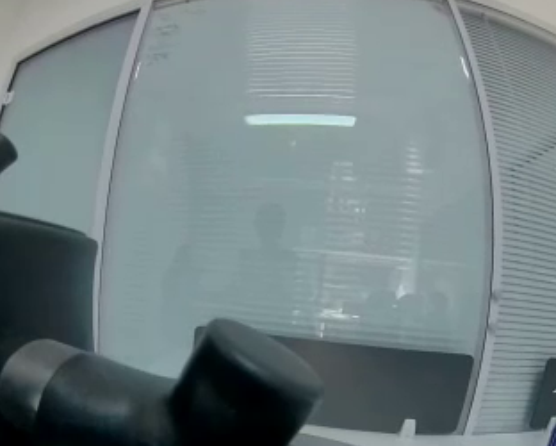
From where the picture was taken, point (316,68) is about 0.893 m away.
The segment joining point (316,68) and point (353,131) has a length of 0.261 m.
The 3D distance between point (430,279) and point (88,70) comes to 1.574 m.
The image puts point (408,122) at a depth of 0.826 m.
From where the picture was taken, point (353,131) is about 0.830 m away.
